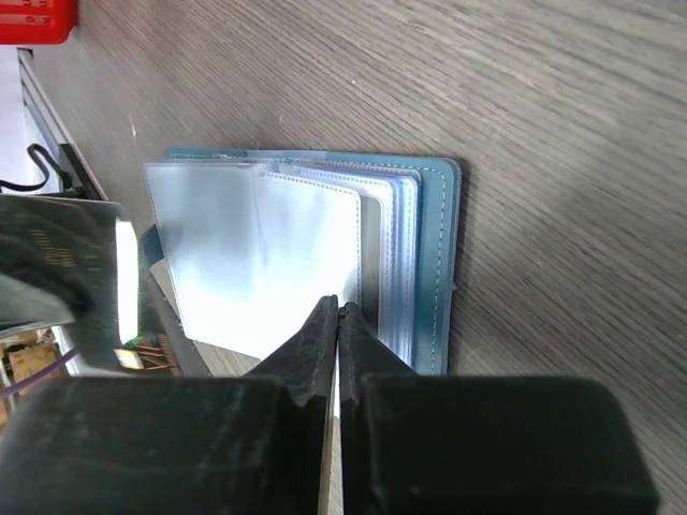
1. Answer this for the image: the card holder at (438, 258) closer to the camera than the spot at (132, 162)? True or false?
True
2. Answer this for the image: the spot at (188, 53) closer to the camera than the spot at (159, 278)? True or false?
True
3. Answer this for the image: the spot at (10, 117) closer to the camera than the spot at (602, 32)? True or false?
False
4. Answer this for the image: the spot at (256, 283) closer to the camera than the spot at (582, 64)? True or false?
False
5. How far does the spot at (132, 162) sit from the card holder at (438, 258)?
0.29 m
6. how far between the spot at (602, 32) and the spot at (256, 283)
0.14 m
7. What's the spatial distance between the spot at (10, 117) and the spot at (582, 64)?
0.75 m
